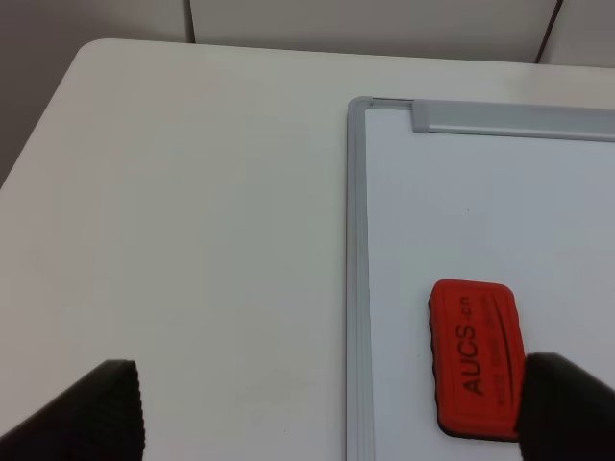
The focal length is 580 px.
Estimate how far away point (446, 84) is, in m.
0.616
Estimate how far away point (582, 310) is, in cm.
43.6
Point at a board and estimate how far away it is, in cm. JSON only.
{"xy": [452, 212], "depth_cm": 49.6}
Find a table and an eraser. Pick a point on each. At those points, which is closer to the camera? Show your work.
Table: pixel (192, 212), depth ~ 48.8 cm
Eraser: pixel (476, 357), depth ~ 38.5 cm
Depths: 38.5 < 48.8
Answer: eraser
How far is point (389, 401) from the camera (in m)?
0.385
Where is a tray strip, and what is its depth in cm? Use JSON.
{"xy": [509, 118], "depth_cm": 57.3}
